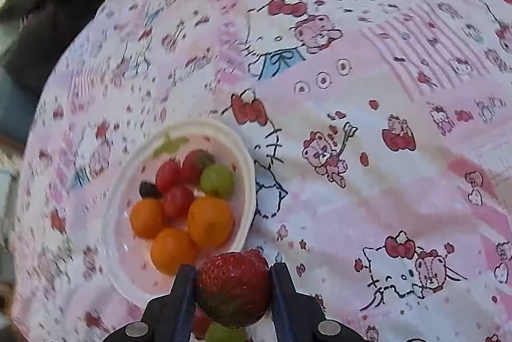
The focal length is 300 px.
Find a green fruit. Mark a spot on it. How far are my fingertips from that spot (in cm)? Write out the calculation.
Where the fingertips would meet: pixel (235, 279), depth ≈ 12.9 cm
Green fruit: pixel (216, 181), depth ≈ 26.6 cm
Forward = object depth − fingertip depth = 26.6 − 12.9 = 13.7 cm
Right of the fingertips ≈ -1.5 cm
Down from the fingertips ≈ -5.0 cm
Straight-line distance = √(forward² + right² + down²) = √(13.7² + (-1.5)² + (-5.0)²) = 14.7 cm
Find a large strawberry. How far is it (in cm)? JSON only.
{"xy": [233, 282], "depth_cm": 10.9}
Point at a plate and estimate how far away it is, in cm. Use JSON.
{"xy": [129, 269], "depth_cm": 30.4}
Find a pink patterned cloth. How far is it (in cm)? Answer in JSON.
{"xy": [416, 57], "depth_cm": 19.2}
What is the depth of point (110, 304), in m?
0.300
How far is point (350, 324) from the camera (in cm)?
17.2
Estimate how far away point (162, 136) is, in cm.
33.3
